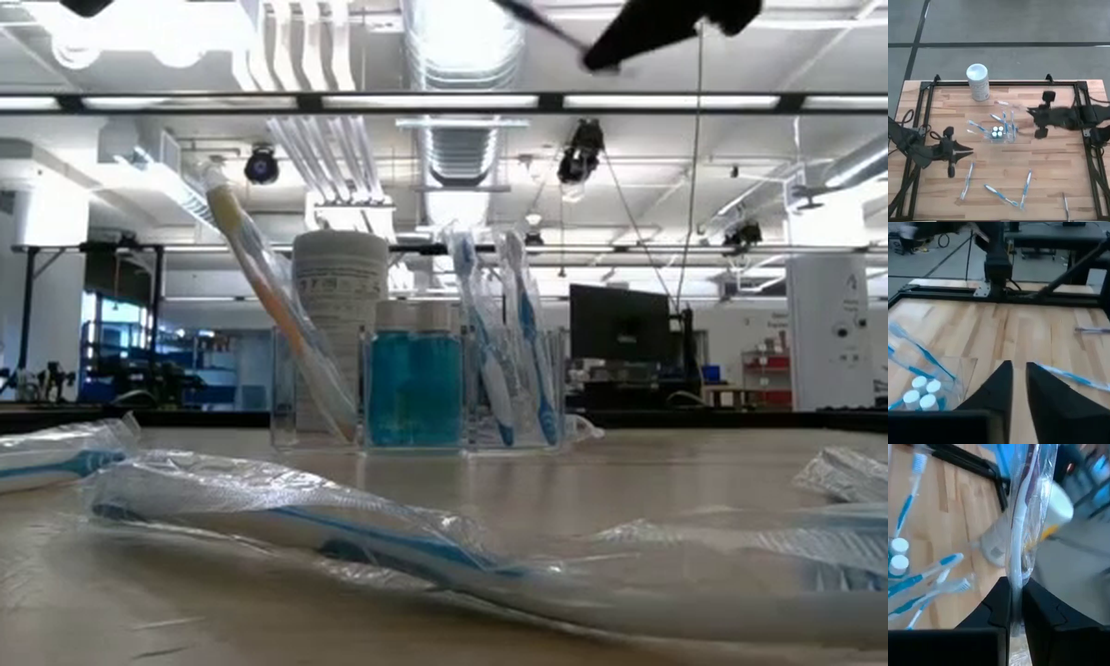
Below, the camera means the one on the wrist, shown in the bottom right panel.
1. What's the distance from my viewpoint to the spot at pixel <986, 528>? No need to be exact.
Roughly 56 cm
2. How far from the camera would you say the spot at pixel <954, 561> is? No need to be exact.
Roughly 26 cm
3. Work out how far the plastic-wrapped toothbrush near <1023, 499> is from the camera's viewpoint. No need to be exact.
Roughly 10 cm
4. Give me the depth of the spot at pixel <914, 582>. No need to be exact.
Roughly 27 cm
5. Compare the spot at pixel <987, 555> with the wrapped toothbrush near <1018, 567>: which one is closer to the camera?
The wrapped toothbrush near <1018, 567>
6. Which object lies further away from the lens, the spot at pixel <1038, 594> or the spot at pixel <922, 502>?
The spot at pixel <922, 502>
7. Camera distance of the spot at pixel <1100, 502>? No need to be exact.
Roughly 356 cm
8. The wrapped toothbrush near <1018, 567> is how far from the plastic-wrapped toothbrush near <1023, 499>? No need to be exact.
Roughly 3 cm
